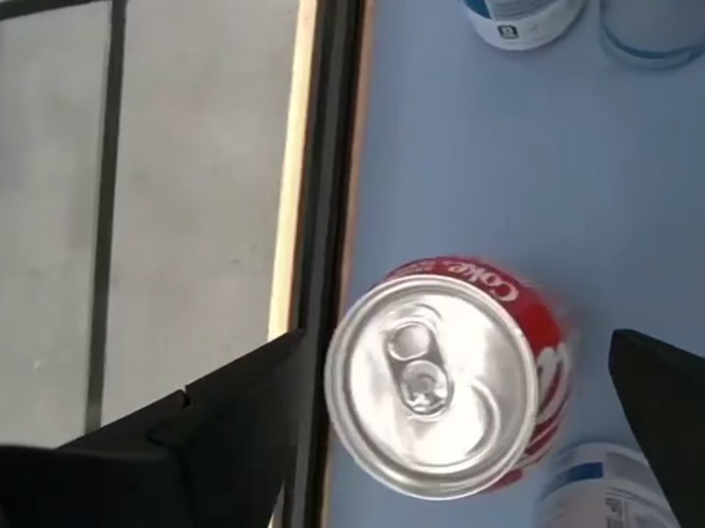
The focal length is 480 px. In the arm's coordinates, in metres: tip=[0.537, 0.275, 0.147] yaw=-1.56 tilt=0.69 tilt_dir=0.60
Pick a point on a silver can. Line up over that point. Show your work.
Silver can: pixel (604, 492)
Where the gripper would land: (460, 348)
Gap right in the picture: about 0.024 m
Gap up in the picture: about -0.044 m
Picture right, in the arm's axes = (cos(yaw), sin(yaw)) = (cos(-1.56), sin(-1.56)) = (0.011, -1.000)
Picture up, in the arm's axes = (-sin(yaw), cos(yaw)) = (1.000, 0.011)
Move = gap right * picture right + gap up * picture up = 0.024 * (0.011, -1.000) + (-0.044) * (1.000, 0.011) = (-0.044, -0.024) m
Goal = tip + move = (0.537, 0.275) + (-0.044, -0.024) = (0.493, 0.251) m
Distance to move = sqrt((-0.044)^2 + (-0.024)^2) = 0.050 m
Already lined up (within 0.02 m)? 0.050 >= 0.02, so no
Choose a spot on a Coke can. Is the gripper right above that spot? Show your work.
Coke can: pixel (442, 385)
Where the gripper would land: (460, 348)
Gap right in the picture: about -0.003 m
Gap up in the picture: about -0.008 m
Picture right, in the arm's axes = (cos(yaw), sin(yaw)) = (cos(-1.56), sin(-1.56)) = (0.011, -1.000)
Picture up, in the arm's axes = (-sin(yaw), cos(yaw)) = (1.000, 0.011)
Move = gap right * picture right + gap up * picture up = -0.003 * (0.011, -1.000) + (-0.008) * (1.000, 0.011) = (-0.008, 0.003) m
Goal = tip + move = (0.537, 0.275) + (-0.008, 0.003) = (0.529, 0.278) m
Distance to move = sqrt((-0.008)^2 + 0.003^2) = 0.009 m
Lined up (within 0.02 m)? 0.009 < 0.02, so yes
